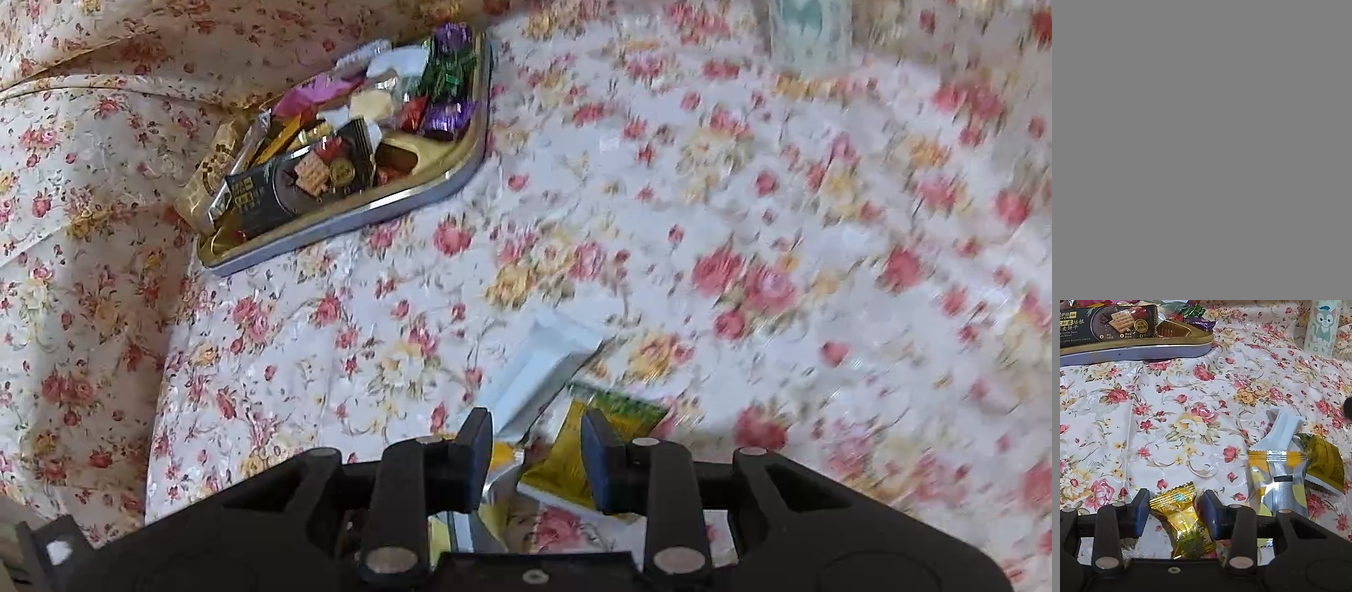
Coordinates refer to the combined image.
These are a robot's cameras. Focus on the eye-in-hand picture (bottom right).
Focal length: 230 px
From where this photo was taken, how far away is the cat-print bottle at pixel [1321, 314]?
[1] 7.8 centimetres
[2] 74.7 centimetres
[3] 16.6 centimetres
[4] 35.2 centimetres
[4]
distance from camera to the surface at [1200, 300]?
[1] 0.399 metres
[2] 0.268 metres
[1]
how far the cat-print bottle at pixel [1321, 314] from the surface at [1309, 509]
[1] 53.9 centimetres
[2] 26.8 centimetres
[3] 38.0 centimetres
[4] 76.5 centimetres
[3]
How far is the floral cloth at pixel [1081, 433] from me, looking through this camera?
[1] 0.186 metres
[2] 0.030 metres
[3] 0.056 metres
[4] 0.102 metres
[1]
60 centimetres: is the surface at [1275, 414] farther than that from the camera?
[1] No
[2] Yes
[1]
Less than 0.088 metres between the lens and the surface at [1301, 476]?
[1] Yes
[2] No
[2]
